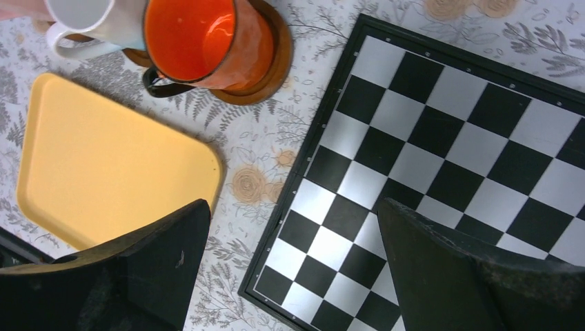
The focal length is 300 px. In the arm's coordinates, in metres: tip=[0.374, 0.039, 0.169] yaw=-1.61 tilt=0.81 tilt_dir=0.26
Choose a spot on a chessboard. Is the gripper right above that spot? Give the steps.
Chessboard: pixel (448, 134)
Going straight down, the gripper lands at: (339, 172)
Offset right in the image: about 0.093 m
Offset up in the image: about 0.036 m
Image right, in the arm's axes = (cos(yaw), sin(yaw)) = (cos(-1.61), sin(-1.61)) = (-0.039, -0.999)
Image up, in the arm's axes = (-sin(yaw), cos(yaw)) = (0.999, -0.039)
Move = offset right * image right + offset up * image up = 0.093 * (-0.039, -0.999) + 0.036 * (0.999, -0.039) = (0.032, -0.094) m
Goal = tip + move = (0.374, 0.039) + (0.032, -0.094) = (0.406, -0.055) m
Length of the move = sqrt(0.032^2 + (-0.094)^2) = 0.099 m
Lined up (within 0.02 m)? 0.099 >= 0.02, so no
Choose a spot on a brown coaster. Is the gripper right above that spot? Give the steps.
Brown coaster: pixel (254, 94)
Going straight down, the gripper lands at: (339, 172)
Offset right in the image: about -0.091 m
Offset up in the image: about 0.077 m
Image right, in the arm's axes = (cos(yaw), sin(yaw)) = (cos(-1.61), sin(-1.61)) = (-0.039, -0.999)
Image up, in the arm's axes = (-sin(yaw), cos(yaw)) = (0.999, -0.039)
Move = offset right * image right + offset up * image up = -0.091 * (-0.039, -0.999) + 0.077 * (0.999, -0.039) = (0.080, 0.088) m
Goal = tip + move = (0.374, 0.039) + (0.080, 0.088) = (0.454, 0.127) m
Length of the move = sqrt(0.080^2 + 0.088^2) = 0.119 m
Lined up (within 0.02 m)? 0.119 >= 0.02, so no
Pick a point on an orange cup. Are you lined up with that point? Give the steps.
Orange cup: pixel (207, 36)
Going straight down, the gripper lands at: (339, 172)
Offset right in the image: about -0.140 m
Offset up in the image: about 0.139 m
Image right, in the arm's axes = (cos(yaw), sin(yaw)) = (cos(-1.61), sin(-1.61)) = (-0.039, -0.999)
Image up, in the arm's axes = (-sin(yaw), cos(yaw)) = (0.999, -0.039)
Move = offset right * image right + offset up * image up = -0.140 * (-0.039, -0.999) + 0.139 * (0.999, -0.039) = (0.144, 0.134) m
Goal = tip + move = (0.374, 0.039) + (0.144, 0.134) = (0.518, 0.173) m
Length of the move = sqrt(0.144^2 + 0.134^2) = 0.197 m
Lined up (within 0.02 m)? 0.197 >= 0.02, so no
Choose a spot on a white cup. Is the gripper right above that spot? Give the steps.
White cup: pixel (106, 20)
Going straight down, the gripper lands at: (339, 172)
Offset right in the image: about -0.188 m
Offset up in the image: about 0.134 m
Image right, in the arm's axes = (cos(yaw), sin(yaw)) = (cos(-1.61), sin(-1.61)) = (-0.039, -0.999)
Image up, in the arm's axes = (-sin(yaw), cos(yaw)) = (0.999, -0.039)
Move = offset right * image right + offset up * image up = -0.188 * (-0.039, -0.999) + 0.134 * (0.999, -0.039) = (0.141, 0.183) m
Goal = tip + move = (0.374, 0.039) + (0.141, 0.183) = (0.515, 0.222) m
Length of the move = sqrt(0.141^2 + 0.183^2) = 0.231 m
Lined up (within 0.02 m)? 0.231 >= 0.02, so no
